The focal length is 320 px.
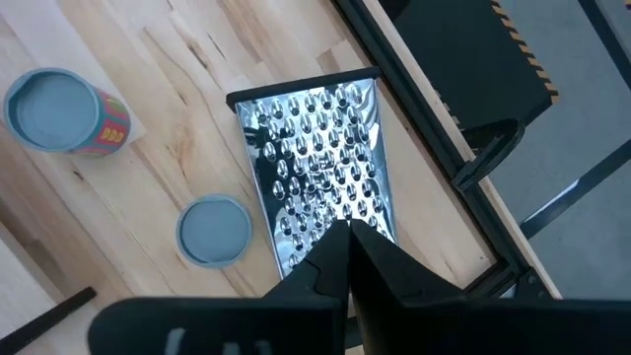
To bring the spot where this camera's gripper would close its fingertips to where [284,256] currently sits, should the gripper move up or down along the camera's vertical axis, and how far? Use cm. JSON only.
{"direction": "down", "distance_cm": 4.6}

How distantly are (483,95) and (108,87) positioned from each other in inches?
52.52

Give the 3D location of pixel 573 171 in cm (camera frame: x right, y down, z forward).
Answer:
(109.3, -3.7, 137.4)

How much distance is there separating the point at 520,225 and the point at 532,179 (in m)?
0.199

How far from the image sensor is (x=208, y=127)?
31.8 cm

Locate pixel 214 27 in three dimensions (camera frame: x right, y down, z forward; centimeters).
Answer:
(-10.5, -15.3, 32.1)

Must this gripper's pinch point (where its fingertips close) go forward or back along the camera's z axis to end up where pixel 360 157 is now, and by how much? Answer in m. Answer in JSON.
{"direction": "forward", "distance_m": 0.161}

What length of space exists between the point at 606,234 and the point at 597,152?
1.182 ft

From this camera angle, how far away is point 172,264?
0.310 metres

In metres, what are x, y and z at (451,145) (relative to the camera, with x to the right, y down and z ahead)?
(0.138, -0.036, 0.337)

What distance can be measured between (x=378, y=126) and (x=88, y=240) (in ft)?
0.937

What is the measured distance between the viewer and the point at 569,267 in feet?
4.461

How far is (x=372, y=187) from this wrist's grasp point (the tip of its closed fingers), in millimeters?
170

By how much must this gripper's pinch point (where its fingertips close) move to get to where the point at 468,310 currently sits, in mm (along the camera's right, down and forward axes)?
(6, -4, -73)

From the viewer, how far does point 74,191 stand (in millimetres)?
297

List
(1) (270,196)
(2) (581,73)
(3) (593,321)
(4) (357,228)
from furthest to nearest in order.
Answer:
(2) (581,73) > (1) (270,196) > (4) (357,228) > (3) (593,321)

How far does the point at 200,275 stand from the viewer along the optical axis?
0.314m

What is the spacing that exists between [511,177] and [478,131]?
1123 millimetres

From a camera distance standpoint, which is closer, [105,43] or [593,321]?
[593,321]

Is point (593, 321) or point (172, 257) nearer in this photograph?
point (593, 321)

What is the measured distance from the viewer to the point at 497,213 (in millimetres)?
351

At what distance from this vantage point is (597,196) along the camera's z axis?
139.1 centimetres

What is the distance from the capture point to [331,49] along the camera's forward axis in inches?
13.36

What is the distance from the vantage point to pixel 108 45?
305 mm

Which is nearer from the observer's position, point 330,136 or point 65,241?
point 330,136

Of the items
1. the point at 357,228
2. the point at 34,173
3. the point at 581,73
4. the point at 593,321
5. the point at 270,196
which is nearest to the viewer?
the point at 593,321

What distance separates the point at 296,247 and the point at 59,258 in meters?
0.223
